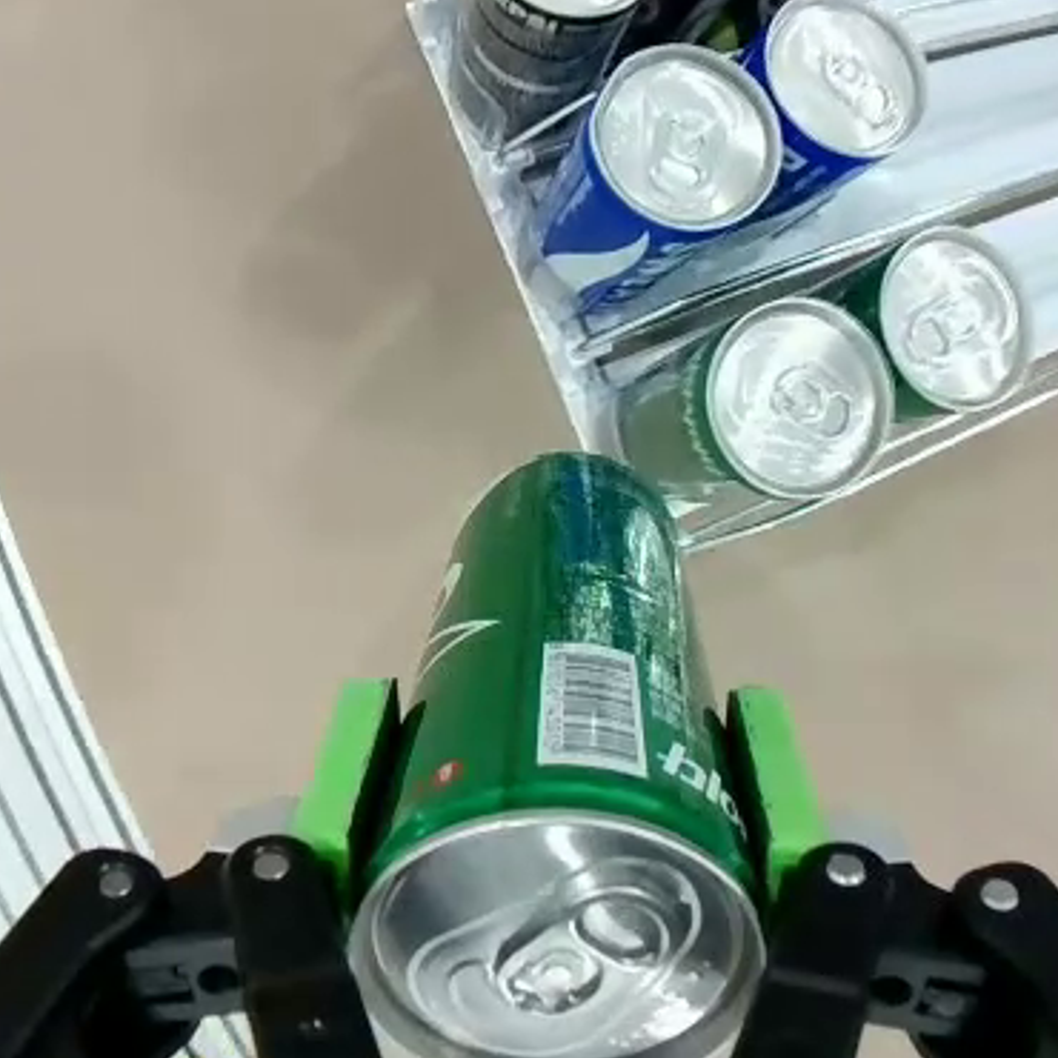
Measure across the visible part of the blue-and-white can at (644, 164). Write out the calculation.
Physical size: about 4.7 cm
Endpoints: (598, 95), (698, 245)
Apparent size = sqrt((698 - 598)^2 + (245 - 95)^2) = 180 px
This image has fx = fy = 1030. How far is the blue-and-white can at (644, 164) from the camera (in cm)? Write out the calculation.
Distance from the camera = focal length * physical size / apparent size = 1030 * 4.7 / 180 = 26.9 cm
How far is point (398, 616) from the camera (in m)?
0.380
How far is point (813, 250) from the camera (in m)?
0.407
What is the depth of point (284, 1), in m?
0.385
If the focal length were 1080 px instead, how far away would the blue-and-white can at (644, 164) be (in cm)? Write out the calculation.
Distance from the camera = focal length * physical size / apparent size = 1080 * 4.7 / 180 = 28.2 cm
